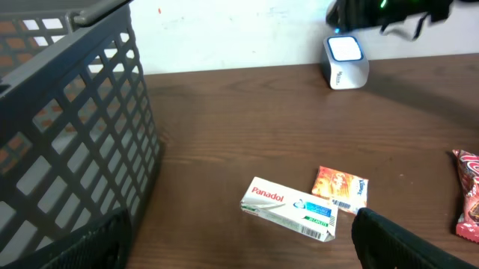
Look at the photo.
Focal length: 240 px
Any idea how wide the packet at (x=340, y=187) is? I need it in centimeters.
7.4

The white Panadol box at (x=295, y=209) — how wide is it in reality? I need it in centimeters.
5.3

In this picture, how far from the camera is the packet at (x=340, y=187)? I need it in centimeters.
34.9

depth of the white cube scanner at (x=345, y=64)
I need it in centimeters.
53.4

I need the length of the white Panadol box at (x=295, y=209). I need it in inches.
4.9

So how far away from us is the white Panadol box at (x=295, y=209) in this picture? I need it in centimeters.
33.2

